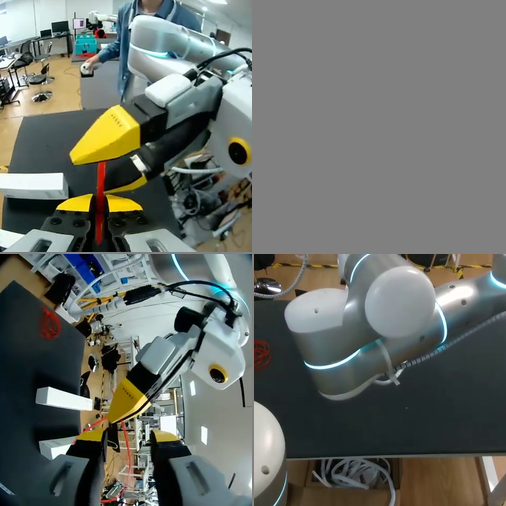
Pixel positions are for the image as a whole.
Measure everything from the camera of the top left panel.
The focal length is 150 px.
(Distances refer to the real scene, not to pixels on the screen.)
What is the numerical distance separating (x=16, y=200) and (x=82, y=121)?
0.542m

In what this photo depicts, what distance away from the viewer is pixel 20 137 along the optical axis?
626mm

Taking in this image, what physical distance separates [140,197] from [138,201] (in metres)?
0.019

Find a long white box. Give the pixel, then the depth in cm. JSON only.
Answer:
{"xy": [30, 184], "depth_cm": 36.9}

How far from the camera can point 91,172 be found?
56.9cm

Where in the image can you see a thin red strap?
[100, 194]

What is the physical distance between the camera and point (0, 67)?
4.710 ft

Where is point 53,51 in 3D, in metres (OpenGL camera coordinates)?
(-2.270, 2.525, -3.890)

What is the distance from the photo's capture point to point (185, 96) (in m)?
0.093

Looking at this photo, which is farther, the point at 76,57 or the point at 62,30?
the point at 62,30

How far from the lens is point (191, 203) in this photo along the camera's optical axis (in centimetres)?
106.4

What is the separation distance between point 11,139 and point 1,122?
532 mm

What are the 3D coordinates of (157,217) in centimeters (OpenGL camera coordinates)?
(13.6, -34.6, -47.0)

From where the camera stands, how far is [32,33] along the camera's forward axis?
3453 millimetres

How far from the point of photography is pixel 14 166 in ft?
1.627

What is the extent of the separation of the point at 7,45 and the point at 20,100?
10.883ft

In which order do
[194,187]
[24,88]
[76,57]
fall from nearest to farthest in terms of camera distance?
[194,187] → [76,57] → [24,88]

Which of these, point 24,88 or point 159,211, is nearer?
point 159,211

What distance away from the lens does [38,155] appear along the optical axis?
0.575m
